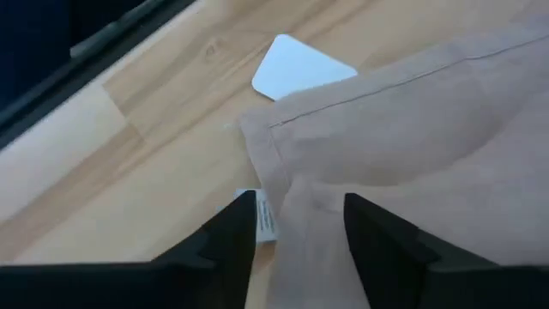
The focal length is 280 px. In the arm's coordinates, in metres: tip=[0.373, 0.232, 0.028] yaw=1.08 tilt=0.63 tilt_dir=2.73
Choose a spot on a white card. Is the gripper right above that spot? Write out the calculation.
White card: at (296, 69)
Spot straight below the gripper: (300, 207)
Error right in the picture ≈ 0.000 m
Error up in the picture ≈ 0.074 m
Picture right, in the arm's axes = (cos(yaw), sin(yaw)) = (cos(1.08), sin(1.08)) = (0.471, 0.882)
Picture up, in the arm's axes = (-sin(yaw), cos(yaw)) = (-0.882, 0.471)
Move = error right × picture right + error up × picture up = 0.000 × (0.471, 0.882) + 0.074 × (-0.882, 0.471) = (-0.065, 0.035) m
New position = tip + move = (0.373, 0.232) + (-0.065, 0.035) = (0.308, 0.267) m
Length of the move = √((-0.065)² + 0.035²) = 0.074 m
Lined up (within 0.02 m)? 0.074 ≥ 0.02, so no
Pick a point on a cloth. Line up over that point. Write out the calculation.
Cloth: at (420, 136)
Spot straight below the gripper: (300, 207)
Error right in the picture ≈ 0.060 m
Error up in the picture ≈ 0.033 m
Picture right, in the arm's axes = (cos(yaw), sin(yaw)) = (cos(1.08), sin(1.08)) = (0.471, 0.882)
Picture up, in the arm's axes = (-sin(yaw), cos(yaw)) = (-0.882, 0.471)
Move = error right × picture right + error up × picture up = 0.060 × (0.471, 0.882) + 0.033 × (-0.882, 0.471) = (-0.001, 0.068) m
New position = tip + move = (0.373, 0.232) + (-0.001, 0.068) = (0.372, 0.300) m
Length of the move = √((-0.001)² + 0.068²) = 0.068 m
Lined up before the move (within 0.02 m)? 0.068 ≥ 0.02, so no
